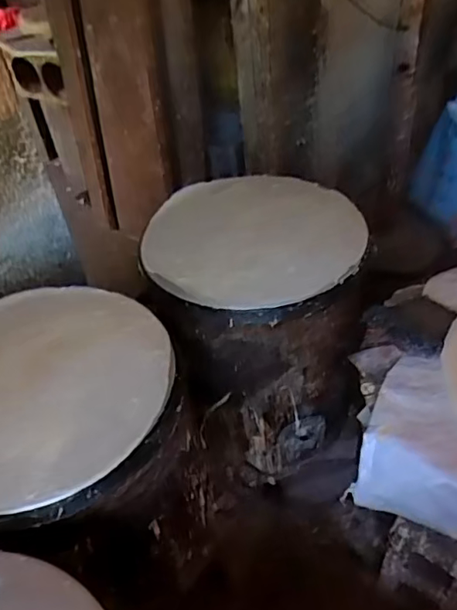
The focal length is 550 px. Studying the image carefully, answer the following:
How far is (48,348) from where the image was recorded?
797mm

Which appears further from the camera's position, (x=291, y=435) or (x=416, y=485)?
(x=291, y=435)

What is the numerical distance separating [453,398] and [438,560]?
0.30 m

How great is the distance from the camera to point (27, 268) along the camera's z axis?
1.04 meters

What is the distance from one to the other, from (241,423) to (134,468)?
398 mm

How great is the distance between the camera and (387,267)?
1.83m

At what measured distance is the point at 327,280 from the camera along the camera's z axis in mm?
852

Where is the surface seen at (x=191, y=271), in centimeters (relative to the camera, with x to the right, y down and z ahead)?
(-5.6, -4.7, 88.5)

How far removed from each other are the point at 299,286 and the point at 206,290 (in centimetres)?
14.1

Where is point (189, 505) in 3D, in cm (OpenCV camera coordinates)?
(-6.0, 31.2, 82.5)

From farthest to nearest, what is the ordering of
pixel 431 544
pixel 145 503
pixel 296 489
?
pixel 296 489, pixel 431 544, pixel 145 503

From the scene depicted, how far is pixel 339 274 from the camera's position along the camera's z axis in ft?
2.82

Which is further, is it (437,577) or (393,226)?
(393,226)

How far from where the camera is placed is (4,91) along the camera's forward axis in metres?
0.91

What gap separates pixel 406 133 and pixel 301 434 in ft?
3.43

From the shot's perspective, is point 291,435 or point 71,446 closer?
point 71,446

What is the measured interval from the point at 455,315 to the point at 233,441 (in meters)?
0.49

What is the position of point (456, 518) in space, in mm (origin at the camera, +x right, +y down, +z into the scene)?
(362, 339, 821)

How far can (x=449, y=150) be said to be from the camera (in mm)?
1741

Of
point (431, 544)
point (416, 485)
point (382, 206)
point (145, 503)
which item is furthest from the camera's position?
point (382, 206)

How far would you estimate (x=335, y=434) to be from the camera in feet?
3.94

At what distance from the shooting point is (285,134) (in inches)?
69.93

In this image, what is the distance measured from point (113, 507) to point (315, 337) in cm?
42.8
